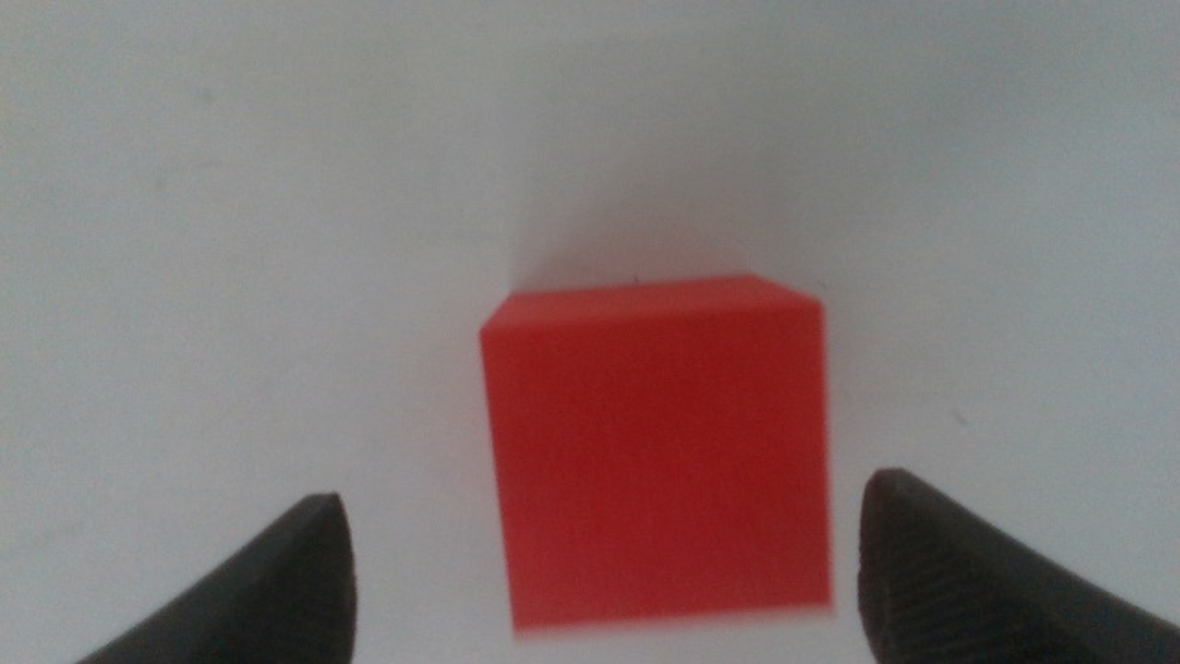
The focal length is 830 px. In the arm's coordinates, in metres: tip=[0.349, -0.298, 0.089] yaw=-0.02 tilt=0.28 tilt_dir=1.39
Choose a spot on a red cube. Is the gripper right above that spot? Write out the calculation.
Red cube: pixel (653, 379)
Where the gripper would land: (619, 512)
Error right in the picture ≈ 0.007 m
Error up in the picture ≈ 0.020 m
Picture right, in the arm's axes = (cos(yaw), sin(yaw)) = (cos(-0.02), sin(-0.02)) = (1.000, -0.020)
Picture up, in the arm's axes = (-sin(yaw), cos(yaw)) = (0.020, 1.000)
Move = error right · picture right + error up · picture up = 0.007 · (1.000, -0.020) + 0.020 · (0.020, 1.000) = (0.007, 0.020) m
Target = tip + move = (0.349, -0.298) + (0.007, 0.020) = (0.356, -0.278) m
Length of the move = √(0.007² + 0.020²) = 0.021 m
Lined up (within 0.02 m)? 0.021 ≥ 0.02, so no
